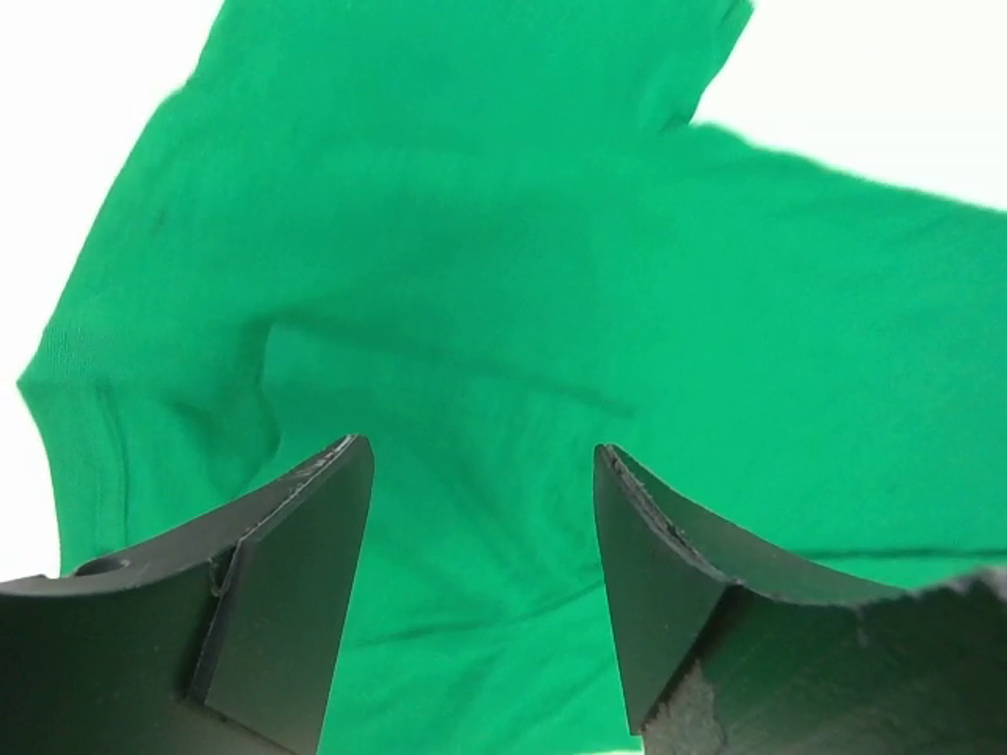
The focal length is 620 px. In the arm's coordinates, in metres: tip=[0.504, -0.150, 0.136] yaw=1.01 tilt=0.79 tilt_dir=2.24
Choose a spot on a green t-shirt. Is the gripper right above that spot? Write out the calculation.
Green t-shirt: at (442, 228)
Where the gripper would land: (403, 386)
Offset right in the picture: about 0.017 m
Offset up in the picture: about 0.064 m
Picture right, in the arm's axes = (cos(yaw), sin(yaw)) = (cos(1.01), sin(1.01)) = (0.532, 0.847)
Picture up, in the arm's axes = (-sin(yaw), cos(yaw)) = (-0.847, 0.532)
Move = offset right * picture right + offset up * picture up = 0.017 * (0.532, 0.847) + 0.064 * (-0.847, 0.532) = (-0.045, 0.048) m
Goal = tip + move = (0.504, -0.150) + (-0.045, 0.048) = (0.459, -0.102) m
Distance to move = sqrt((-0.045)^2 + 0.048^2) = 0.066 m
Lined up (within 0.02 m)? 0.066 >= 0.02, so no
